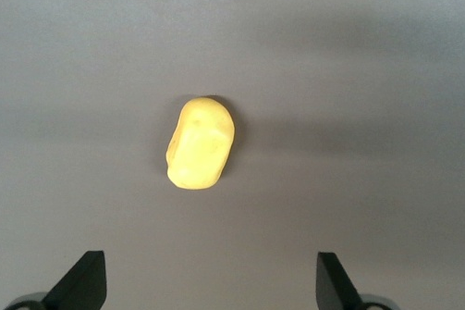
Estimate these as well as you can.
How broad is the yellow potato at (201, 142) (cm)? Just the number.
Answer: 5.2
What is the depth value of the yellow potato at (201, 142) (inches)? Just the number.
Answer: 12.5
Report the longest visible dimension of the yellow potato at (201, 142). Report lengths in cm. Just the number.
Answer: 8.6
